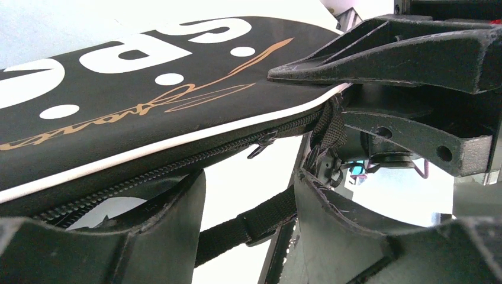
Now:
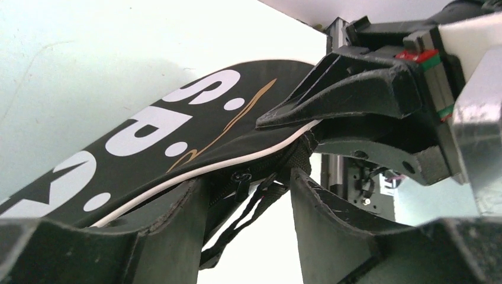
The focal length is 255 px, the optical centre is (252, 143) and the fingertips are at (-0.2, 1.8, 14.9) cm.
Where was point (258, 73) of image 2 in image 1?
[272, 29]
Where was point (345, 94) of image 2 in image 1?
[401, 57]
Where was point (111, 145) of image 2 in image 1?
[87, 60]
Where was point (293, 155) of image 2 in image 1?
[320, 119]
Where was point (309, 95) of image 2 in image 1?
[342, 55]
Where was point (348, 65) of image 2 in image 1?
[398, 32]
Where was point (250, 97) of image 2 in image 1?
[261, 49]
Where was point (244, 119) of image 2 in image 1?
[254, 67]
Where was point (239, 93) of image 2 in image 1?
[249, 42]
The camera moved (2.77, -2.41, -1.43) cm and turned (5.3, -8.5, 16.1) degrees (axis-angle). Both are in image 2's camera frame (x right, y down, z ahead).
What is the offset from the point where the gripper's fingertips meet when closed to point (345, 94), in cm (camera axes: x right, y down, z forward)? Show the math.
Match in image 1: (401, 57)
Lens distortion: small
Corrected for the turn = (401, 57) rotated by (-5.3, 8.5, -16.1) degrees = (420, 30)
Parallax in x = 420 - 345 = 75 px
Pixels from centre = 420 - 252 = 168 px
Depth = (focal length · move right - pixels from centre · move ahead) / parallax = (255 · 2.77 - 168 · (-1.43)) / 75 = (706.35 - (-240.24)) / 75 = 946.59 / 75 = 12.6 cm
Right of the camera = (x - centre x) · depth / focal length = (345 - 252) · 12.6 / 255 = 4.6 cm
Down from the camera = (y - centre y) · depth / focal length = (94 - 143) · 12.6 / 255 = -2.4 cm
Offset = (right, down, depth) - fingertips = (4.6, -2.4, 12.6) - (-0.2, 1.8, 14.9) = (4.8, -4.2, -2.3) cm
Between the fingers? no
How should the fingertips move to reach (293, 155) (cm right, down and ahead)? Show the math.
Match in image 1: (320, 119)
Lens distortion: small
Corrected for the turn = (320, 119) rotated by (-5.3, 8.5, -16.1) degrees = (355, 118)
Parallax in x = 355 - 293 = 62 px
Pixels from centre = 355 - 252 = 103 px
Depth = (focal length · move right - pixels from centre · move ahead) / parallax = (255 · 2.77 - 103 · (-1.43)) / 62 = (706.35 - (-147.29)) / 62 = 853.64 / 62 = 13.8 cm
Right of the camera = (x - centre x) · depth / focal length = (293 - 252) · 13.8 / 255 = 2.2 cm
Down from the camera = (y - centre y) · depth / focal length = (155 - 143) · 13.8 / 255 = 0.6 cm
Offset = (right, down, depth) - fingertips = (2.2, 0.6, 13.8) - (-0.2, 1.8, 14.9) = (2.4, -1.2, -1.1) cm
Between the fingers? maybe
